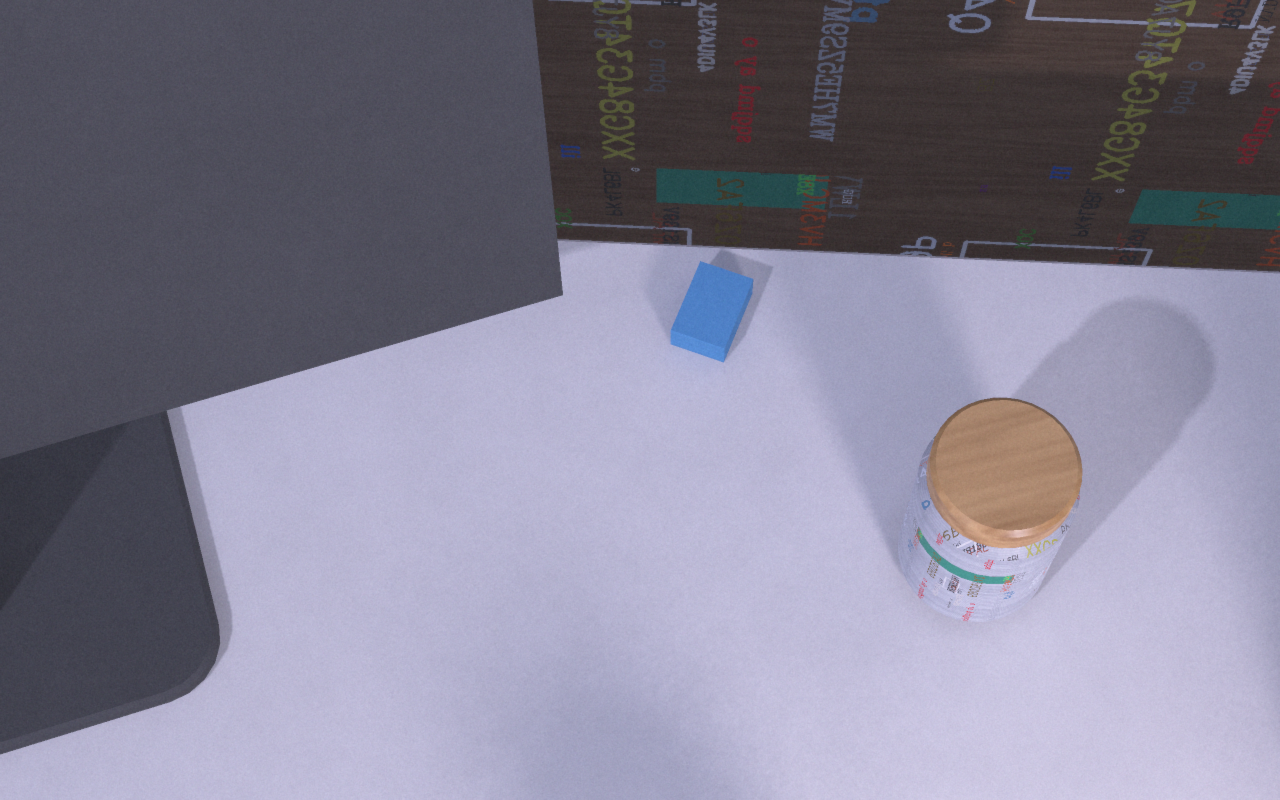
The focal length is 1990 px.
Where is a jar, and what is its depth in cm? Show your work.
Pixel: (989, 509)
Edge pixels: (917, 473), (1059, 544)
Size in the image = √((1059 - 917)² + (544 - 473)²) = 159 px
Real size ≈ 5.8 cm
Distance = focal length × real size / size in the image = 1990 × 5.8 / 159 = 72.6 cm
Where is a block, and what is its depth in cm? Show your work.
Pixel: (711, 311)
Edge pixels: (694, 352), (728, 271)
Size in the image = √((728 - 694)² + (352 - 271)²) = 88 px
Real size ≈ 3.8 cm
Distance = focal length × real size / size in the image = 1990 × 3.8 / 88 = 85.9 cm
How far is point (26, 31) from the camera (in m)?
0.535
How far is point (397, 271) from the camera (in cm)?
71.0
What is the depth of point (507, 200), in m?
0.691
